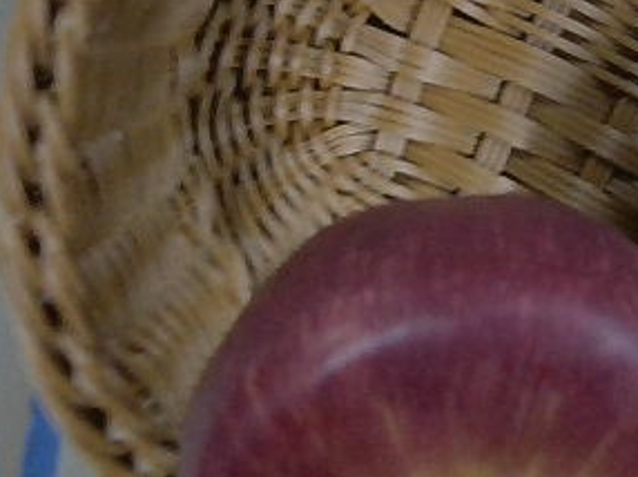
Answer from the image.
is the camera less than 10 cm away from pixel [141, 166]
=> No.
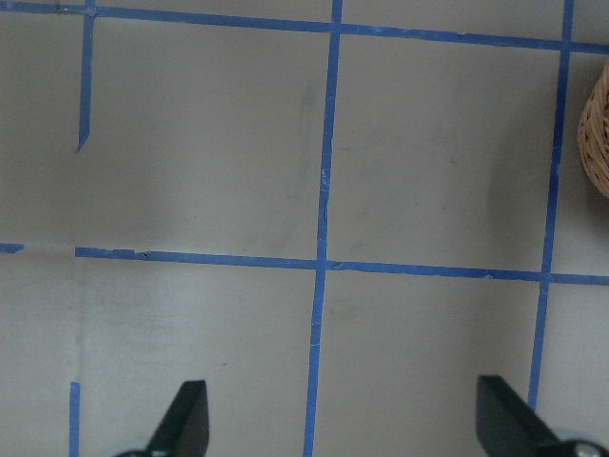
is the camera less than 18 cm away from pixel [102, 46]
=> No.
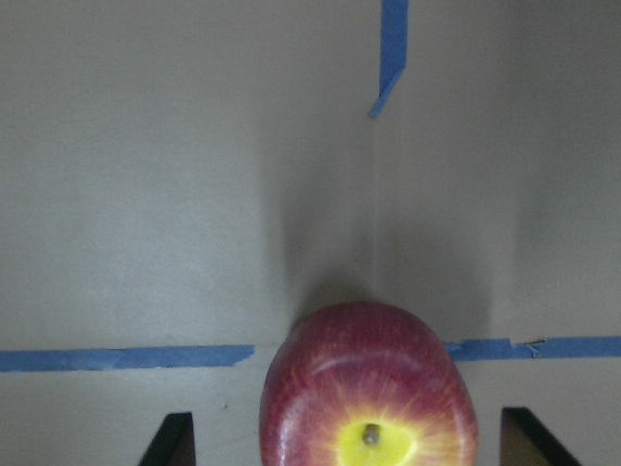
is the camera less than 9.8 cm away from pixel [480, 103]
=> No.
